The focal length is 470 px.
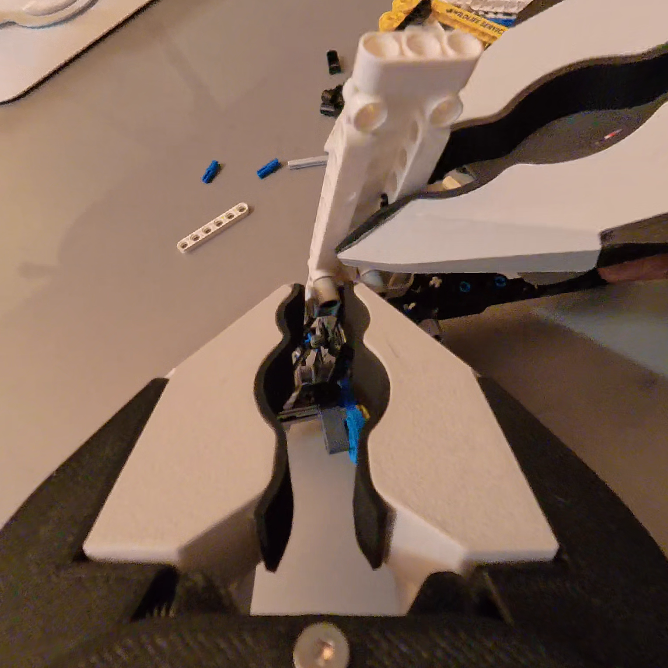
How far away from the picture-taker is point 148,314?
26.0 cm

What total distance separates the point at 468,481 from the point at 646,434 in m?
0.163

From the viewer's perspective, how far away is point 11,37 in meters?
0.400

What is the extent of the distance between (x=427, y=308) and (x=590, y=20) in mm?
94

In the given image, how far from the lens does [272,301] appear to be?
12.0cm

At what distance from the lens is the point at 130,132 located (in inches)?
12.94

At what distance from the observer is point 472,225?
0.360 feet

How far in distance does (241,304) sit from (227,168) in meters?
0.102

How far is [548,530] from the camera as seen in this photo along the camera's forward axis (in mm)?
67

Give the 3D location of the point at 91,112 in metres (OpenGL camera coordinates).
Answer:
(-0.179, 0.163, -0.345)

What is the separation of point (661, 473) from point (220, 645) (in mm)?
200

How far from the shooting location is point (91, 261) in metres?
0.283

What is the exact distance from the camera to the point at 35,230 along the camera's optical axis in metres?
0.302

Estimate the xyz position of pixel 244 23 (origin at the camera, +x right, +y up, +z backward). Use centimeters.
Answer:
(-7.0, 24.1, -36.4)

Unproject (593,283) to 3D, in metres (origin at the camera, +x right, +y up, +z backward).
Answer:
(0.114, 0.022, -0.207)

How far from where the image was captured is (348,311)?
0.129m
